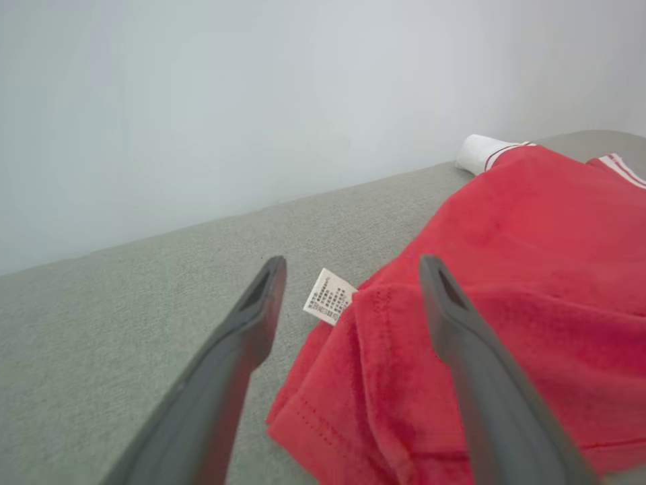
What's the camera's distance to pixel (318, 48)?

About 439mm

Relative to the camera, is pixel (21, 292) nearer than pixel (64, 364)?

No

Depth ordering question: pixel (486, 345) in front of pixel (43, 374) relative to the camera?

Yes

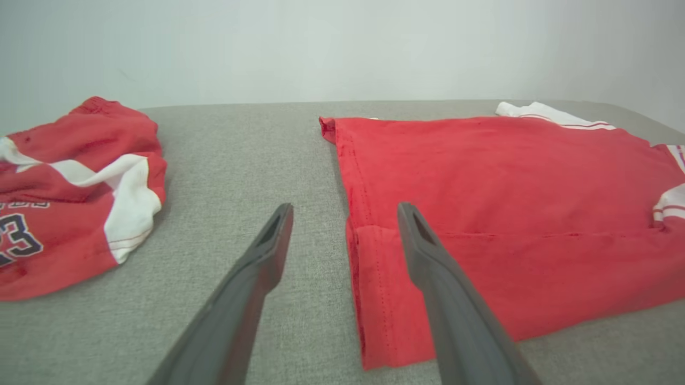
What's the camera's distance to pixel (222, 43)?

About 472mm

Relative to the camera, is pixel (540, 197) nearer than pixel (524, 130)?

Yes

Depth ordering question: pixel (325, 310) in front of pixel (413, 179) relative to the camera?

Yes

